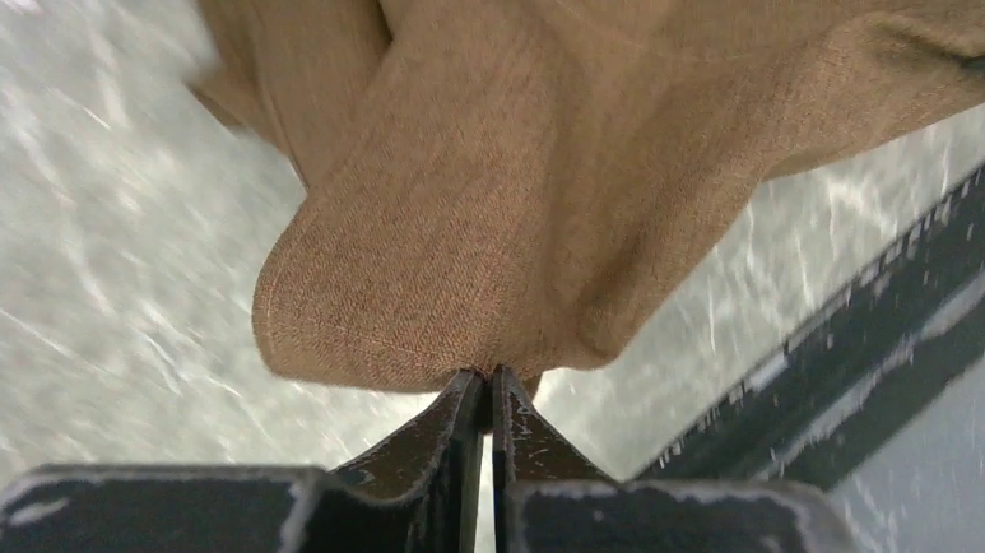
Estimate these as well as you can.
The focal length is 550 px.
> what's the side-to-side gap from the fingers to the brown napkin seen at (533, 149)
13 mm right
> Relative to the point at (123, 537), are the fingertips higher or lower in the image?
higher
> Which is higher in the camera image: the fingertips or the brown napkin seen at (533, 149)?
the brown napkin seen at (533, 149)
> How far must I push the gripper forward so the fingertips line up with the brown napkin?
70 mm
